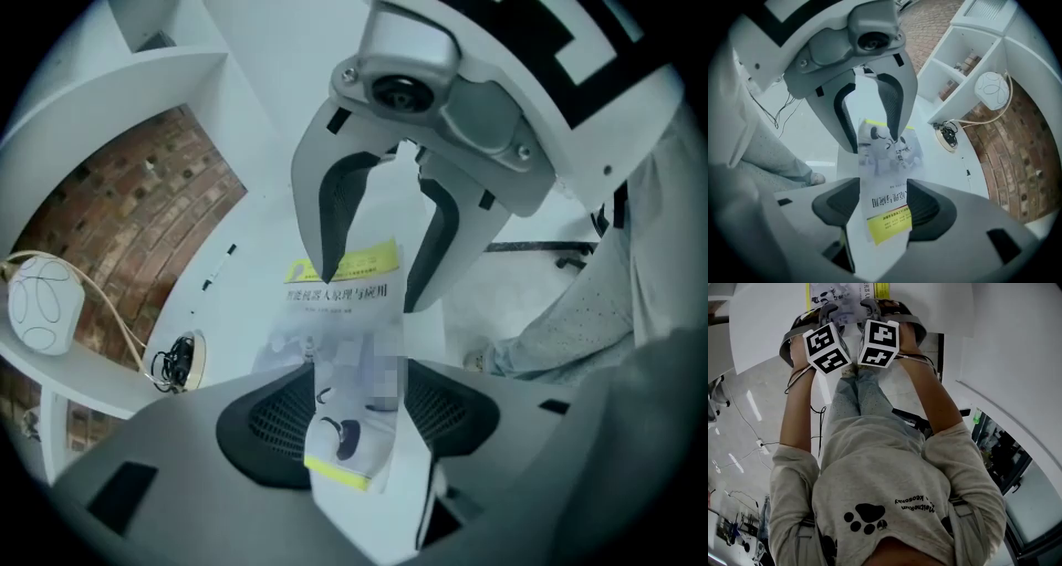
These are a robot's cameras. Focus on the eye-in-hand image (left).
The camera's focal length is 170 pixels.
Operator: Checking: how far is the book near [337, 292] from my camera right now (m)? Use a full sentence.
Robot: Along the camera's viewing axis, the book near [337, 292] is 0.21 m out.
Operator: Checking: how far is the spot at [361, 257] from my camera right now (m)? Use a full sentence.
Robot: Along the camera's viewing axis, the spot at [361, 257] is 0.22 m out.
Operator: Checking: how far is the spot at [306, 417] from my camera right now (m)? Use a full sentence.
Robot: Along the camera's viewing axis, the spot at [306, 417] is 0.06 m out.
Operator: Checking: how far is the spot at [465, 226] from my camera right now (m)? Use a full sentence.
Robot: Along the camera's viewing axis, the spot at [465, 226] is 0.09 m out.
Operator: Checking: how far is the spot at [263, 136] from my camera right now (m)? Use a full sentence.
Robot: Along the camera's viewing axis, the spot at [263, 136] is 0.38 m out.
Operator: Checking: how far is the spot at [511, 325] from my camera right now (m)? Use a full sentence.
Robot: Along the camera's viewing axis, the spot at [511, 325] is 0.74 m out.
Operator: How far away from the viewer does the spot at [455, 259] sit (m)? Use a full sentence.
Robot: The camera sees the spot at [455, 259] at a depth of 0.10 m.
Operator: What depth would a depth sensor at the camera report for the spot at [468, 304] (m)? Use a full sentence.
Robot: From the viewpoint of this photo, the spot at [468, 304] is 0.90 m away.
